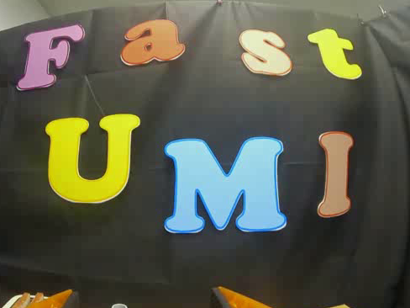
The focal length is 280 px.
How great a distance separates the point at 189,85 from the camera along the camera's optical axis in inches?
34.61

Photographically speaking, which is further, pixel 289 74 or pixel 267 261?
pixel 289 74

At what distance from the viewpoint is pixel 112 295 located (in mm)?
740

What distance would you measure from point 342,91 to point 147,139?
0.74m

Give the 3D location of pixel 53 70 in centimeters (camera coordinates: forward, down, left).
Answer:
(88.3, -38.3, 54.5)

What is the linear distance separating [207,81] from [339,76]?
522 mm

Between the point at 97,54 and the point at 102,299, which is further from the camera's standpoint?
the point at 97,54

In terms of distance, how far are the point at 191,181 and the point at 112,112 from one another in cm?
35.8

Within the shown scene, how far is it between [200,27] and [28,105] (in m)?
0.71

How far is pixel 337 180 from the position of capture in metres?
0.87

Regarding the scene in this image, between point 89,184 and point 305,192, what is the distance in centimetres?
69.1

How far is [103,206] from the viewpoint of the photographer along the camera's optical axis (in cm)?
78.6

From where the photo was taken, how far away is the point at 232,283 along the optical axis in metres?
0.79

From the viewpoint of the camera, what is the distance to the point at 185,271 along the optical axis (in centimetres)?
77.7

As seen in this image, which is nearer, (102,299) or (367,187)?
(102,299)

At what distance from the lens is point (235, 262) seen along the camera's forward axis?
797mm

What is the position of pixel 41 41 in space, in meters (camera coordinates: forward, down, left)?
(0.906, -0.563, 0.631)

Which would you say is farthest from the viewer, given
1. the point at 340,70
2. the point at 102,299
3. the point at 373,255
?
the point at 340,70

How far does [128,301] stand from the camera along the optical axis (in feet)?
2.43

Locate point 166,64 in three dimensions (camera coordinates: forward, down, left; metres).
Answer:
(0.889, -0.352, 0.116)

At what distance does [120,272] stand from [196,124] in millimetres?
587

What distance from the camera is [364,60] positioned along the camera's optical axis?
973 millimetres

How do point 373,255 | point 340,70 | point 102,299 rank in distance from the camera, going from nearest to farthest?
point 102,299 < point 373,255 < point 340,70
